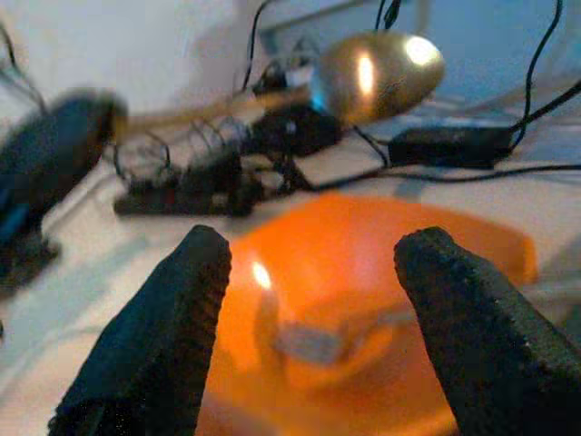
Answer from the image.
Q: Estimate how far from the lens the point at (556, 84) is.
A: 13.3 in
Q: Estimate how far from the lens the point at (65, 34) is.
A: 22.0 in
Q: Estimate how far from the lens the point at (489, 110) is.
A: 15.9 in
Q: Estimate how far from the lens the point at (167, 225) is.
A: 19.6 in
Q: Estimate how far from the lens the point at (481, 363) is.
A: 2.6 in
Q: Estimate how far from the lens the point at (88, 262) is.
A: 18.3 in
